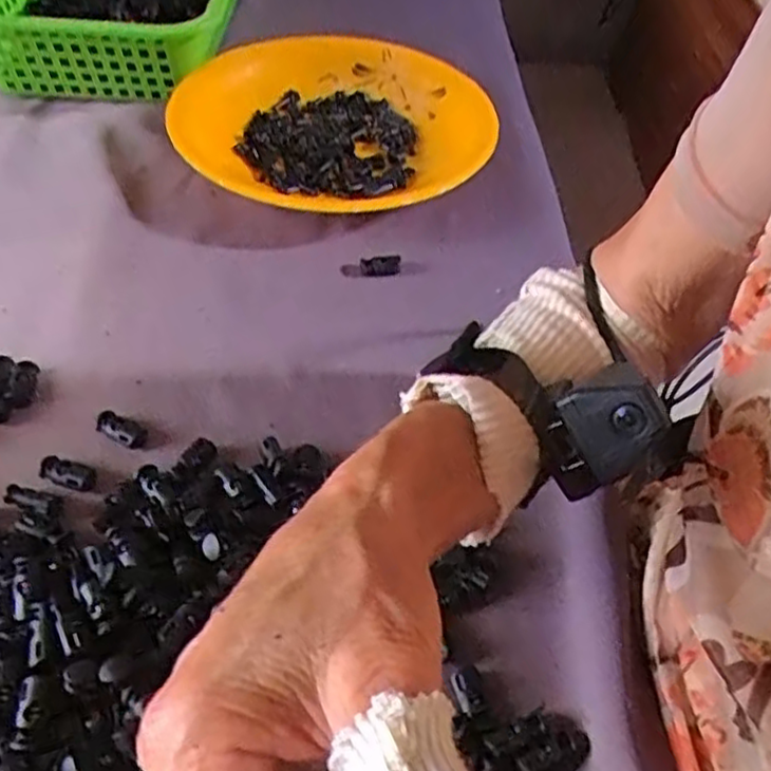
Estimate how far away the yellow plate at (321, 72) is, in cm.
59.9
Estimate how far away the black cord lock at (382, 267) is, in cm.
50.3
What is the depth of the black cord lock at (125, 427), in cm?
40.1
